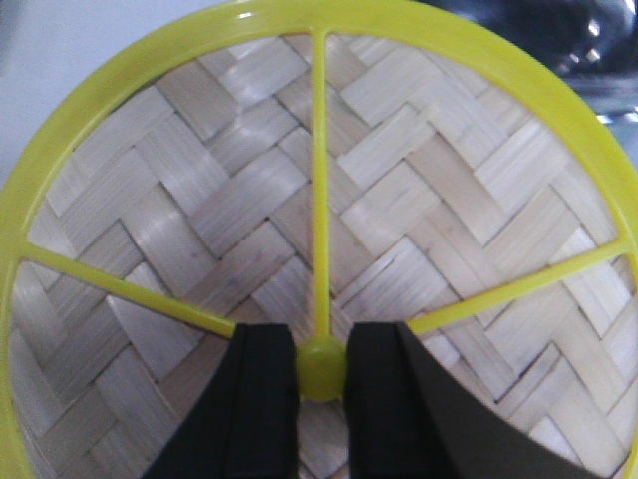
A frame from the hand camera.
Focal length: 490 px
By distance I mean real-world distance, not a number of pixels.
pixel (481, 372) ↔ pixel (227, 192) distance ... 8 centimetres
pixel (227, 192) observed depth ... 14 centimetres
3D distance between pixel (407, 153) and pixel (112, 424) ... 11 centimetres
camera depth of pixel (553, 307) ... 14 centimetres
